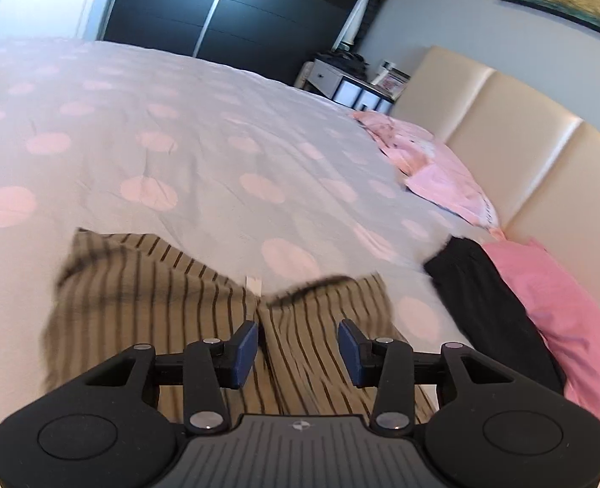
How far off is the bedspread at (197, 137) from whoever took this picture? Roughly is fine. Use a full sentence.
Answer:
The range from the camera to the bedspread at (197, 137) is 51 cm.
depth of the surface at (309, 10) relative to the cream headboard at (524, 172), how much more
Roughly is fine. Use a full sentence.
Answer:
The depth of the surface at (309, 10) exceeds that of the cream headboard at (524, 172) by 85 cm.
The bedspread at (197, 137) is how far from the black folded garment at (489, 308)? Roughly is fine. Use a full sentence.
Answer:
Between the black folded garment at (489, 308) and the bedspread at (197, 137), the distance is 58 cm.
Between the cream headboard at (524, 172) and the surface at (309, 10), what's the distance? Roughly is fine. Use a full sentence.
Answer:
Taking depth into account, the cream headboard at (524, 172) and the surface at (309, 10) are 172 cm apart.
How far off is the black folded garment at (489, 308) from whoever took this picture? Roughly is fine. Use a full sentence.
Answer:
The black folded garment at (489, 308) lies at roughly 45 cm from the camera.
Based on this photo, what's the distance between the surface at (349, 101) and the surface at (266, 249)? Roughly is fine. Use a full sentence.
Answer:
A string stretched from the surface at (349, 101) to the surface at (266, 249) would measure 137 cm.
